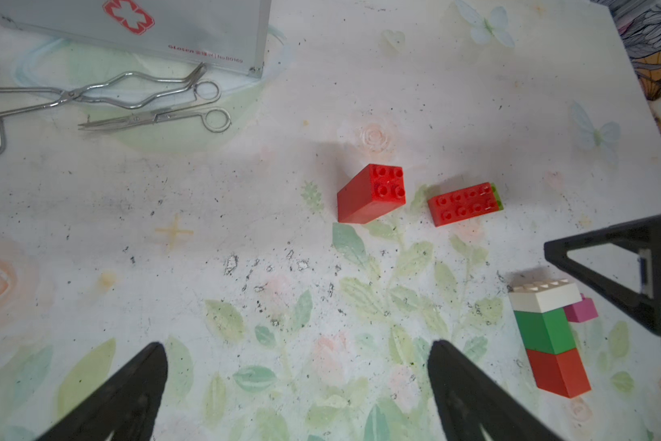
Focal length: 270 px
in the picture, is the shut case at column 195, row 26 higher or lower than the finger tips The shut case at column 195, row 26 is higher in the picture.
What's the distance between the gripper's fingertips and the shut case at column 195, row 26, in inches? Around 11.0 inches to the shut case.
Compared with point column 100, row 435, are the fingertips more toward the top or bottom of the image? The fingertips are closer to the top edge than point column 100, row 435.
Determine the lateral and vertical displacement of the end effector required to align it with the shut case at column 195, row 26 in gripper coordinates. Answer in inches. Move the gripper 3.9 inches left and 4.5 inches up.
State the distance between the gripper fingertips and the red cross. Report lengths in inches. My estimate: 11.9 inches.
